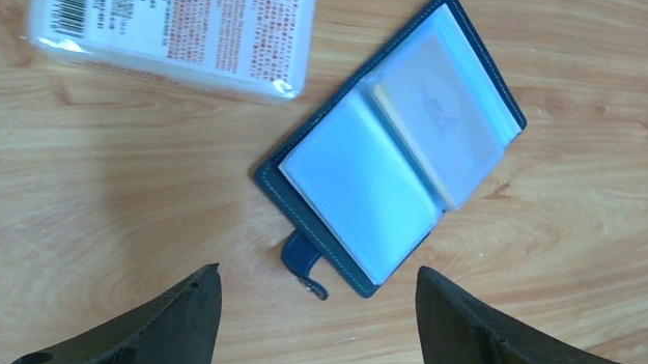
Prompt: Left or right: which way must the jaws travel to line up with the card holder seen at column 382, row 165?
Response: Right, no doubt.

Prompt: If the gripper moves 0.05 m in the direction it points, is it still short of the card holder, or not? Reply YES or NO.
Response: YES.

